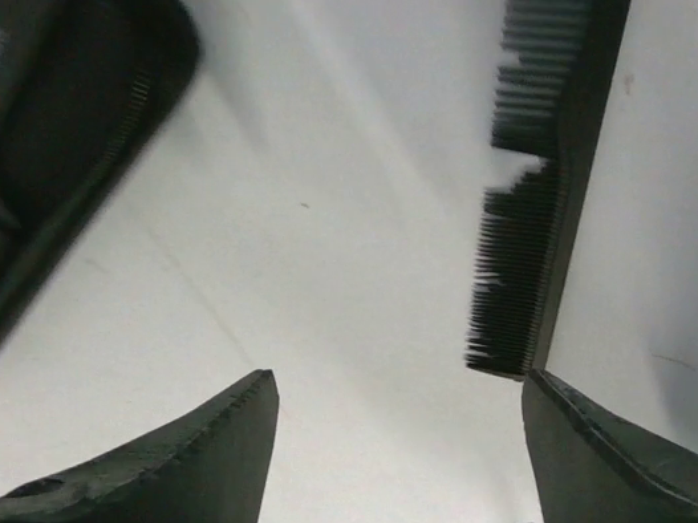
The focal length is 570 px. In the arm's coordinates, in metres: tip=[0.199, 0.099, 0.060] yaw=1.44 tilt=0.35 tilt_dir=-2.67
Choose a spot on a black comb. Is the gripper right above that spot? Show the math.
Black comb: at (563, 28)
Going straight down, the gripper lands at: (429, 288)
Offset right in the picture ≈ 0.031 m
Offset up in the picture ≈ 0.079 m
Picture right, in the arm's axes = (cos(yaw), sin(yaw)) = (cos(1.44), sin(1.44)) = (0.130, 0.991)
Picture up, in the arm's axes = (-sin(yaw), cos(yaw)) = (-0.991, 0.130)
Move = offset right × picture right + offset up × picture up = 0.031 × (0.130, 0.991) + 0.079 × (-0.991, 0.130) = (-0.074, 0.041) m
Goal = tip + move = (0.199, 0.099) + (-0.074, 0.041) = (0.125, 0.140) m
Length of the move = √((-0.074)² + 0.041²) = 0.085 m
Lined up (within 0.02 m)? 0.085 ≥ 0.02, so no
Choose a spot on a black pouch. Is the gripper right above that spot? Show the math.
Black pouch: at (8, 93)
Going straight down, the gripper lands at: (429, 288)
Offset right in the picture ≈ -0.117 m
Offset up in the picture ≈ 0.060 m
Picture right, in the arm's axes = (cos(yaw), sin(yaw)) = (cos(1.44), sin(1.44)) = (0.130, 0.991)
Picture up, in the arm's axes = (-sin(yaw), cos(yaw)) = (-0.991, 0.130)
Move = offset right × picture right + offset up × picture up = -0.117 × (0.130, 0.991) + 0.060 × (-0.991, 0.130) = (-0.075, -0.108) m
Goal = tip + move = (0.199, 0.099) + (-0.075, -0.108) = (0.124, -0.009) m
Length of the move = √((-0.075)² + (-0.108)²) = 0.131 m
Lined up (within 0.02 m)? 0.131 ≥ 0.02, so no
